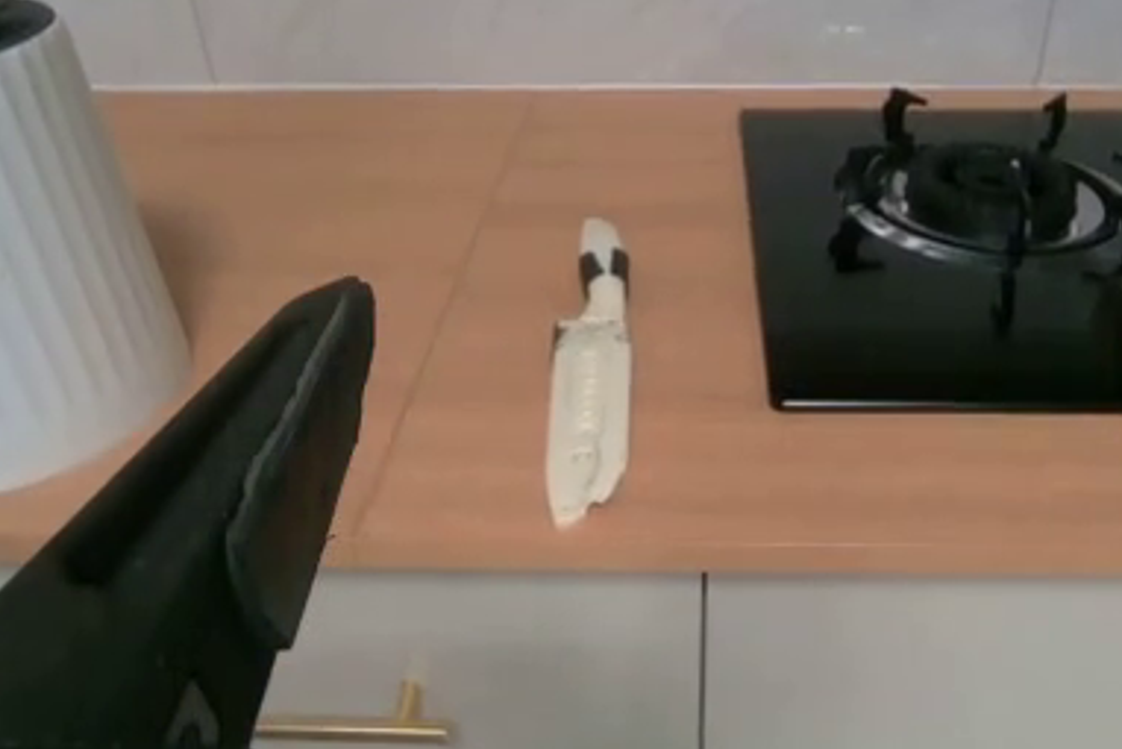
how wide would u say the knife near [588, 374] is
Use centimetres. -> 3.9
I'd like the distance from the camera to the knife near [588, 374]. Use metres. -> 0.456
